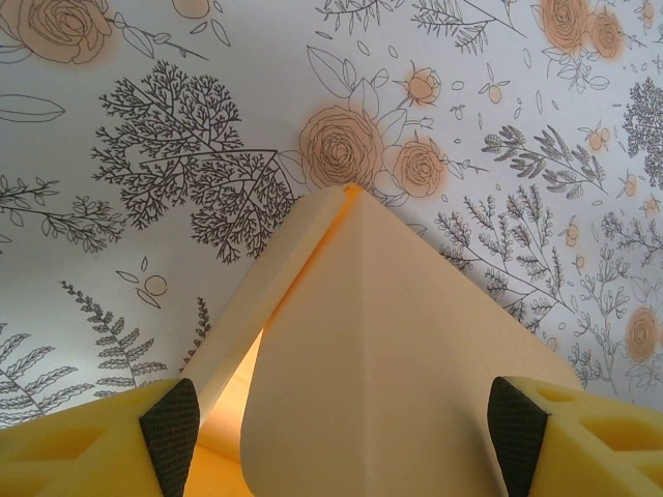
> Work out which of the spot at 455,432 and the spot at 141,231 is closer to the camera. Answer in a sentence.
Weighing the spot at 455,432 against the spot at 141,231 for camera distance, the nearer is the spot at 455,432.
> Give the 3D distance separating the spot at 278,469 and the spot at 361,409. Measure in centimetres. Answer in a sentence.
The distance of the spot at 278,469 from the spot at 361,409 is about 2.5 centimeters.
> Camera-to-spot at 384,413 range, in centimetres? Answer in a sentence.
Relative to the camera, the spot at 384,413 sits at a depth of 8.1 centimeters.
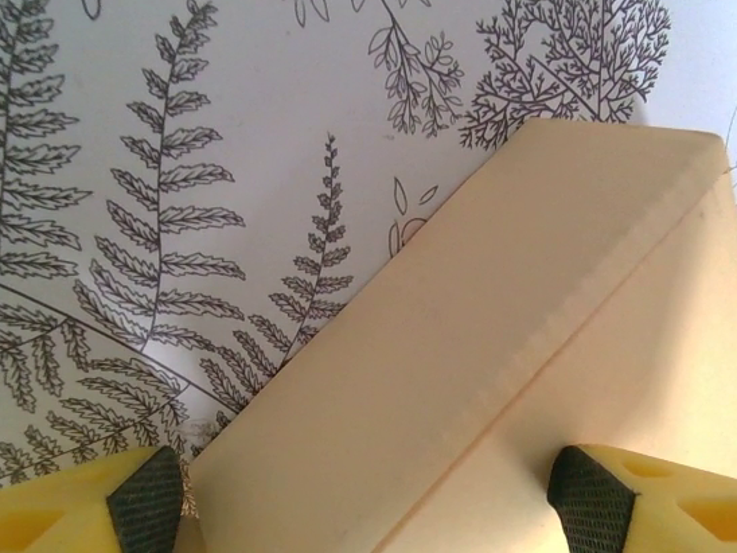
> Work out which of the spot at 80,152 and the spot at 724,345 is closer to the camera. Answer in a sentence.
Weighing the spot at 80,152 against the spot at 724,345 for camera distance, the nearer is the spot at 80,152.
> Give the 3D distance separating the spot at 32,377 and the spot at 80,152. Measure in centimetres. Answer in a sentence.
The distance of the spot at 32,377 from the spot at 80,152 is about 3.7 centimeters.
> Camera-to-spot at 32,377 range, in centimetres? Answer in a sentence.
Relative to the camera, the spot at 32,377 sits at a depth of 8.2 centimeters.
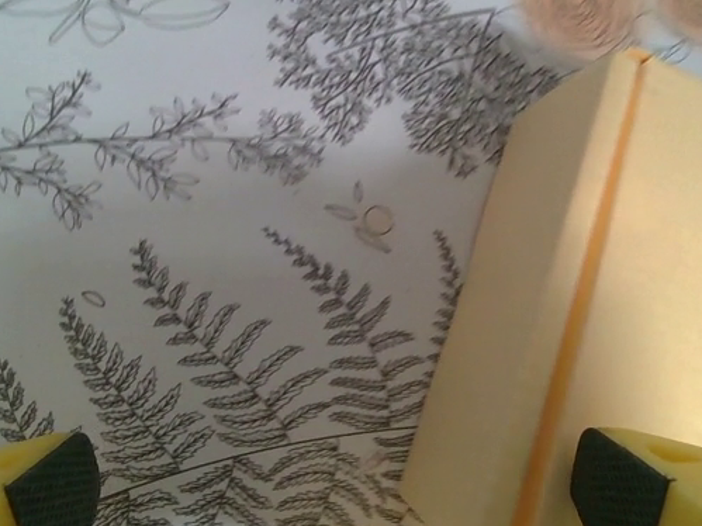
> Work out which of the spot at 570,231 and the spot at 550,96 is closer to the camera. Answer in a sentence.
Weighing the spot at 570,231 against the spot at 550,96 for camera distance, the nearer is the spot at 570,231.
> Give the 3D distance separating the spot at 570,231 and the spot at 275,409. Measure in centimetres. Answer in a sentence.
The distance of the spot at 570,231 from the spot at 275,409 is about 7.4 centimeters.
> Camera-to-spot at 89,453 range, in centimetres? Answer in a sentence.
Relative to the camera, the spot at 89,453 sits at a depth of 9.1 centimeters.
